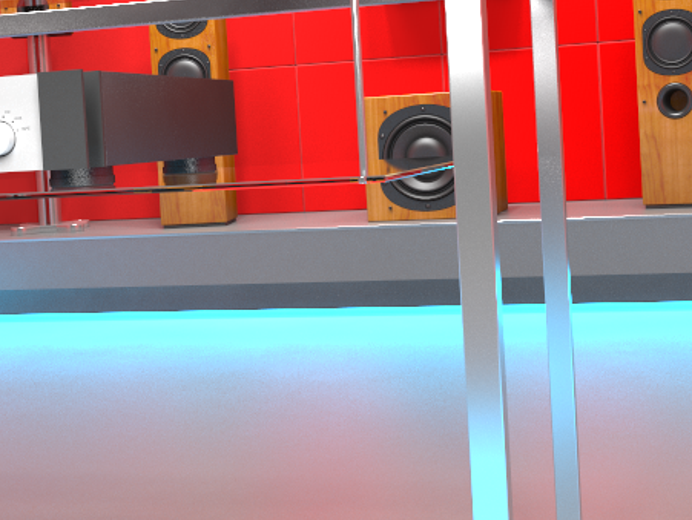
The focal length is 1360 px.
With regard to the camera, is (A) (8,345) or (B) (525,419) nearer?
(B) (525,419)

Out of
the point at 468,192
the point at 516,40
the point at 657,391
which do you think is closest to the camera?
the point at 468,192

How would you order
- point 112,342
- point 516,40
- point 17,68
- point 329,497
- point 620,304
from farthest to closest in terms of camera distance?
point 17,68, point 516,40, point 620,304, point 112,342, point 329,497

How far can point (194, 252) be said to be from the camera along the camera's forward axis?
3.90 m

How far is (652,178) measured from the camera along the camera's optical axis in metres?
3.83

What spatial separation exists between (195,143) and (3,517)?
866mm

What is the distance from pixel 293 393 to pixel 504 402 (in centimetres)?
179

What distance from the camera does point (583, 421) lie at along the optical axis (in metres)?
2.35

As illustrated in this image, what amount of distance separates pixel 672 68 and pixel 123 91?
2902 millimetres

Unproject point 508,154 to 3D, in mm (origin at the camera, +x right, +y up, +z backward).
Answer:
(526, 345, -4436)

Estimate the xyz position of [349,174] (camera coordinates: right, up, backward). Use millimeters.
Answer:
(2, 66, -1035)

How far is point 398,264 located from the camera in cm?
375

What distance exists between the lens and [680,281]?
377cm

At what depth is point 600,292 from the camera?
3.83 metres

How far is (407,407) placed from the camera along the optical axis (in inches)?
99.9

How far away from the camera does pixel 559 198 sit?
4.74 ft

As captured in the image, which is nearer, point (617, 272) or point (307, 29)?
point (617, 272)

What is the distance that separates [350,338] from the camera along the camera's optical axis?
3414mm

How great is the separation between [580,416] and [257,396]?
2.18ft

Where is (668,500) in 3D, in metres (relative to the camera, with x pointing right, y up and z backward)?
(0.43, -0.32, -1.85)

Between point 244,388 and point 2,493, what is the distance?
82 cm

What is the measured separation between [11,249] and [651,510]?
8.71 ft

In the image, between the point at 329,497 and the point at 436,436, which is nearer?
the point at 329,497
